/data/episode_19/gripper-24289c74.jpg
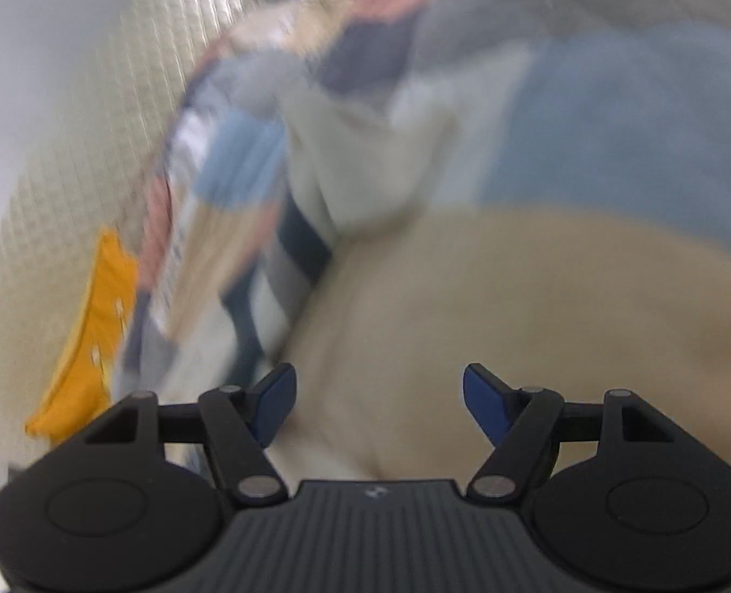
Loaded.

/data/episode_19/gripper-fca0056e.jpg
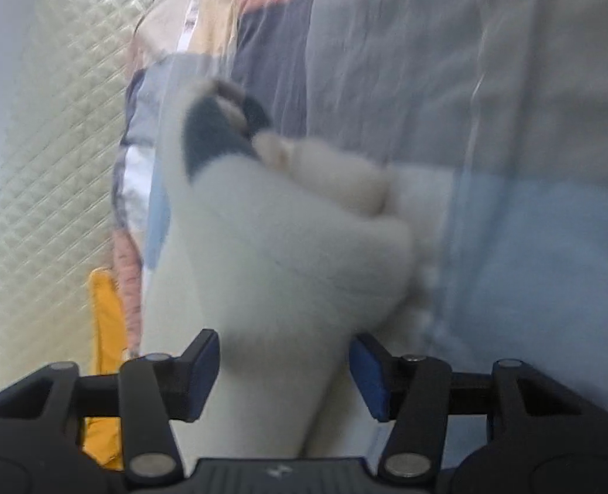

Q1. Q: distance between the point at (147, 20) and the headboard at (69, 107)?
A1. 37.7 centimetres

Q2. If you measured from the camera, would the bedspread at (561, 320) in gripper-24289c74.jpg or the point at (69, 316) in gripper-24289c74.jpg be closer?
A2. the bedspread at (561, 320) in gripper-24289c74.jpg

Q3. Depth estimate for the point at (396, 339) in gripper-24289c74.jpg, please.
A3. 27.4 centimetres

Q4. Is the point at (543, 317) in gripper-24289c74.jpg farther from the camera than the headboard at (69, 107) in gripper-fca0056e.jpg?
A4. no

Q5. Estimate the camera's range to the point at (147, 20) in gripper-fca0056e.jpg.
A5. 72.0 centimetres

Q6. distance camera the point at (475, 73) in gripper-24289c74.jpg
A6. 32.1 centimetres

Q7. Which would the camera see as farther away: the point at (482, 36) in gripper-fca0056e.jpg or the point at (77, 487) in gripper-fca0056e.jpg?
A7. the point at (482, 36) in gripper-fca0056e.jpg

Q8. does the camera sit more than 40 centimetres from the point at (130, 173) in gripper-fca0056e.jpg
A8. yes

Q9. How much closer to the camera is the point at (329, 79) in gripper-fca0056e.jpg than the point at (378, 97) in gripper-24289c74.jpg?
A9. 18.3 centimetres

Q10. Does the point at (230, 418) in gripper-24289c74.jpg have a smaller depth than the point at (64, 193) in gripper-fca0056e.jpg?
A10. yes

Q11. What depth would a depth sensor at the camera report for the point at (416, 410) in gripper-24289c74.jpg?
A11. 23.9 centimetres

